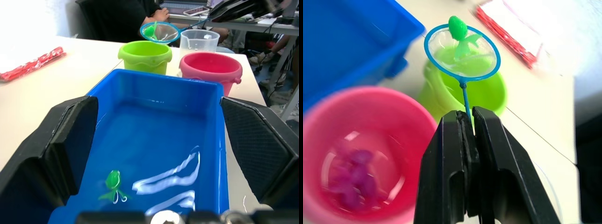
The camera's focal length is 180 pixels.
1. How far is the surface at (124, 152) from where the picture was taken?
10.2 inches
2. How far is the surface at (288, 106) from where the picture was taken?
45.1 inches
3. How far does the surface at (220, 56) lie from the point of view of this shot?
15.2 inches
